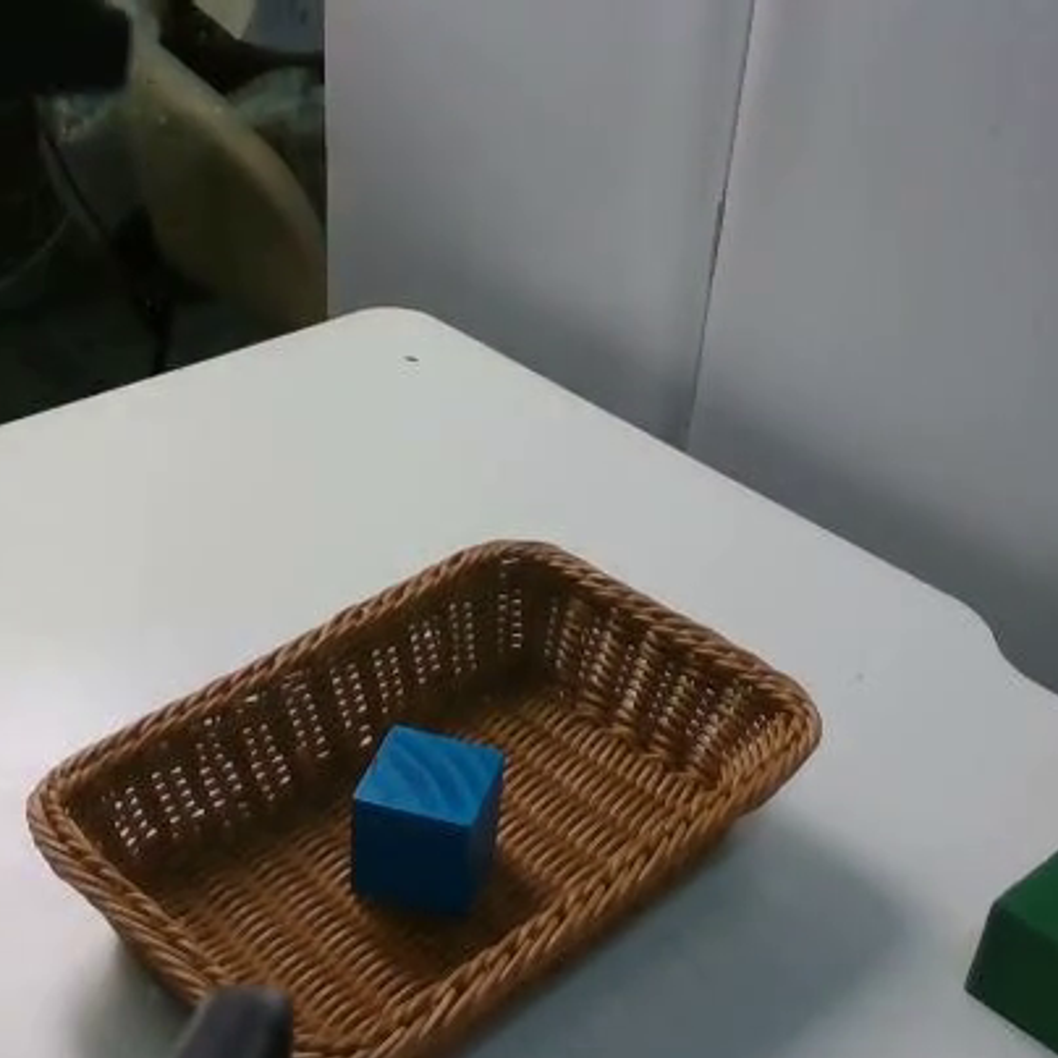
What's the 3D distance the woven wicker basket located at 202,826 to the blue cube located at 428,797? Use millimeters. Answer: 110
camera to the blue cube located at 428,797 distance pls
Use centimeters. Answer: 62.7
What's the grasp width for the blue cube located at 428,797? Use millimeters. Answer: 58
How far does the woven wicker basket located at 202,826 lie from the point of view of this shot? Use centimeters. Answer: 68.1
